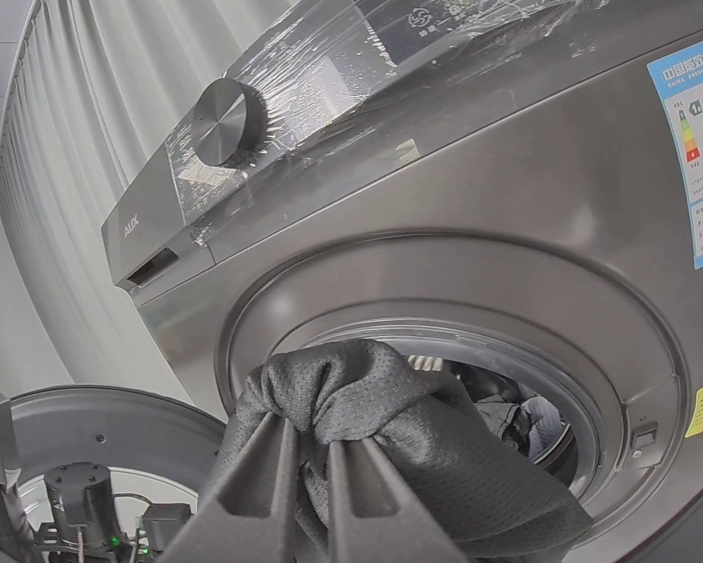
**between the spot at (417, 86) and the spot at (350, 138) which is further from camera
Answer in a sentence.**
From the camera's viewpoint, the farther of the spot at (417, 86) and the spot at (350, 138) is the spot at (350, 138).

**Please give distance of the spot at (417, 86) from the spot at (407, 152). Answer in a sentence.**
The distance from the spot at (417, 86) to the spot at (407, 152) is 3.5 cm.

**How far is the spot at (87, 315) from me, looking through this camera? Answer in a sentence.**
The depth of the spot at (87, 315) is 157.4 cm.

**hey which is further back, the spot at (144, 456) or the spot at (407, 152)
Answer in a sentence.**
In this photo, of the spot at (144, 456) and the spot at (407, 152), the more distant one is the spot at (144, 456).

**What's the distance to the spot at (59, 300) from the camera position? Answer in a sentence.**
Looking through the camera, the spot at (59, 300) is about 179.2 cm away.

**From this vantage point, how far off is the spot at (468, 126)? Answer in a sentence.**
The scene depth at the spot at (468, 126) is 13.4 cm.

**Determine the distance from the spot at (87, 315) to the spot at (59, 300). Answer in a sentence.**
Going straight from the spot at (87, 315) to the spot at (59, 300) covers 68.5 cm.

